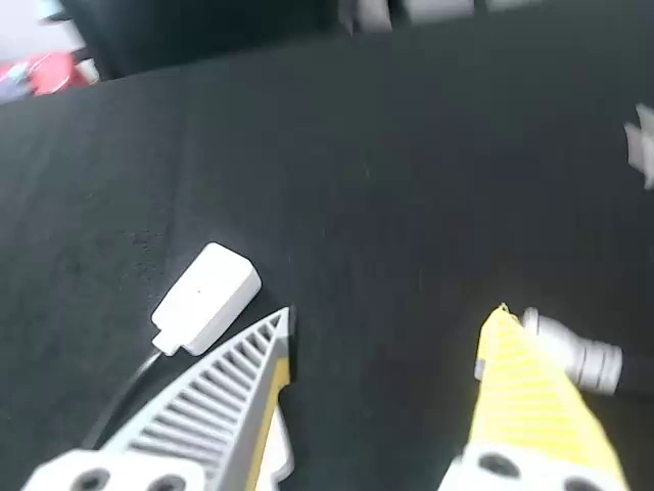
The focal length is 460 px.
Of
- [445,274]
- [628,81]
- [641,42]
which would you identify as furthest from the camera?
[641,42]

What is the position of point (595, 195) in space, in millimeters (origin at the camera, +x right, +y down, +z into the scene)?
(160, -25, 268)

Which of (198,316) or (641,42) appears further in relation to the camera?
(641,42)

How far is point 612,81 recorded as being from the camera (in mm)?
328

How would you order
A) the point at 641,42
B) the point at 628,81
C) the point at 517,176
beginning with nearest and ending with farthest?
the point at 517,176, the point at 628,81, the point at 641,42

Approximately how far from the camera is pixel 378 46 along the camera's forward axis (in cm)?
39.6

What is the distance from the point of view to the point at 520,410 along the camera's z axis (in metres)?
0.09

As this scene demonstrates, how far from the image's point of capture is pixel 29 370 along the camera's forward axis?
0.24m

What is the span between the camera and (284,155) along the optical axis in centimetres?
32.4

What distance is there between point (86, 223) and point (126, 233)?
33mm

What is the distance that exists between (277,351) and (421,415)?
4.70 inches

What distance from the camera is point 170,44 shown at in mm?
640

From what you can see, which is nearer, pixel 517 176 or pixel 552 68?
pixel 517 176

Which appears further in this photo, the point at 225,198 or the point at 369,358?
the point at 225,198

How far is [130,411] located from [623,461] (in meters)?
0.21

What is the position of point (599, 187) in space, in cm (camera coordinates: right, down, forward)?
(16.5, -3.0, 27.1)

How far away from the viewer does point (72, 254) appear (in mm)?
290

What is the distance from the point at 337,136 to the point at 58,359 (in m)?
0.22

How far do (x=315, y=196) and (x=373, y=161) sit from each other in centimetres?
4.8

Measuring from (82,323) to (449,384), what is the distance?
194mm

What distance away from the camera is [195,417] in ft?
0.29

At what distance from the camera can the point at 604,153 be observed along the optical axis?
287 mm

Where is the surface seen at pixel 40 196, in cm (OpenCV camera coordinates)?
(-19.4, -3.0, 32.9)
